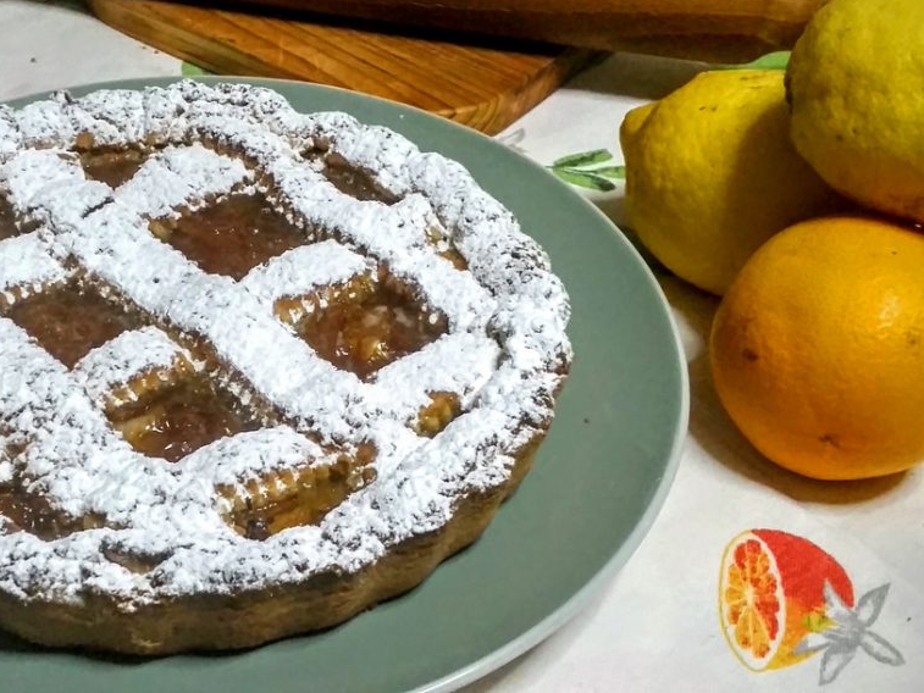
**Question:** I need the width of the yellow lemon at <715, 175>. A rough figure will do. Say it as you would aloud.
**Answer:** seven centimetres

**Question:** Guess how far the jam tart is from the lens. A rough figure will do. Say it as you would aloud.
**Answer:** fifty centimetres

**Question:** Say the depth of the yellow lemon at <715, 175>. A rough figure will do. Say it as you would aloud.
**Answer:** fifty-three centimetres

